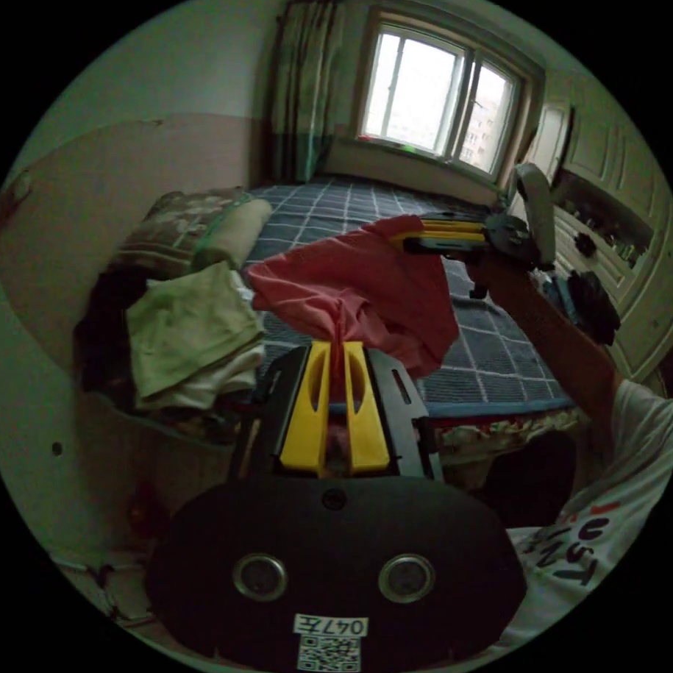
camera proximity pixel x=308, y=209 vs pixel x=159, y=255 - Pixel x=159, y=255.
camera proximity pixel x=240, y=214 vs pixel x=242, y=176 - Pixel x=240, y=214.
camera proximity pixel x=524, y=357 vs pixel x=412, y=209 - Pixel x=524, y=357.
pixel x=192, y=206 observed depth - 0.543 metres.
pixel x=412, y=209 ↔ pixel x=159, y=255 distance - 1.516 metres.
point-to-point distance pixel x=240, y=214–pixel x=524, y=357 - 1.080 metres.
